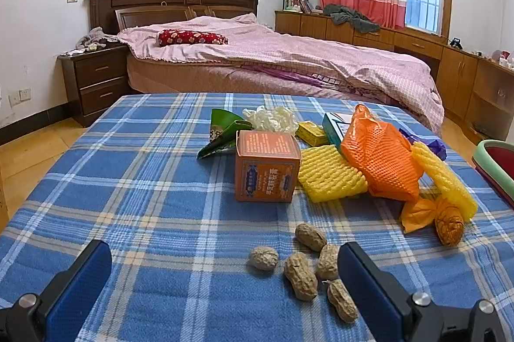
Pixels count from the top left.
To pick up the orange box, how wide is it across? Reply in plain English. The true width of the orange box is 1.9 in.
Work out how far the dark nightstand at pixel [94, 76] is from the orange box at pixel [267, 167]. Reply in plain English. The vector from the dark nightstand at pixel [94, 76] to the orange box at pixel [267, 167] has a length of 69.3 in.
